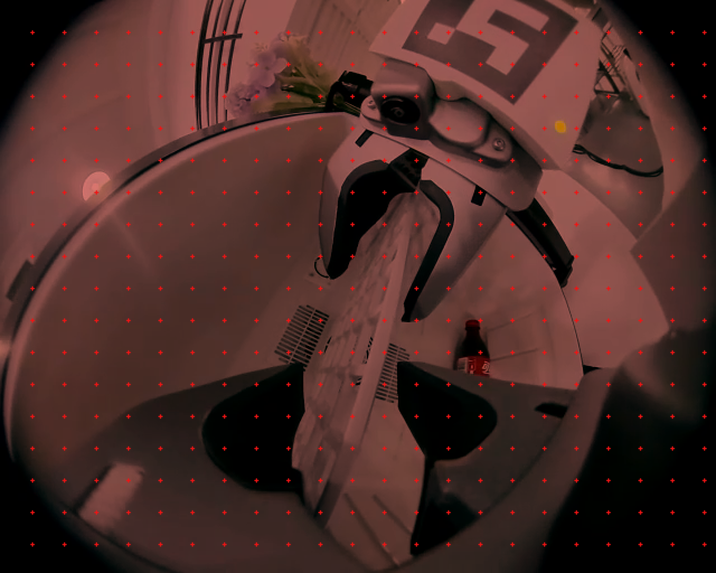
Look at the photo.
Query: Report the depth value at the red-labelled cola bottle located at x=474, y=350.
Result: Its depth is about 255 millimetres.
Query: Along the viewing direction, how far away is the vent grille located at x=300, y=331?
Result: Somewhere near 225 millimetres.
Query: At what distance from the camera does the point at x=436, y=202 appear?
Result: I'd say 78 millimetres.
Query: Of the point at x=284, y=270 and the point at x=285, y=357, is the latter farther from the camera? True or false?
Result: False.
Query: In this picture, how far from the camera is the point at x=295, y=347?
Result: The point at x=295, y=347 sits about 213 millimetres away.
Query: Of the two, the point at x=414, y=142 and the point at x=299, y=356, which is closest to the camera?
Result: The point at x=414, y=142 is the nearer one.
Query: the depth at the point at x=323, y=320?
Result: I'd estimate 245 millimetres.
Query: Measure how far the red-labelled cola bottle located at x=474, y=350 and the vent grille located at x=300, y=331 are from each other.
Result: Estimated: 296 millimetres.
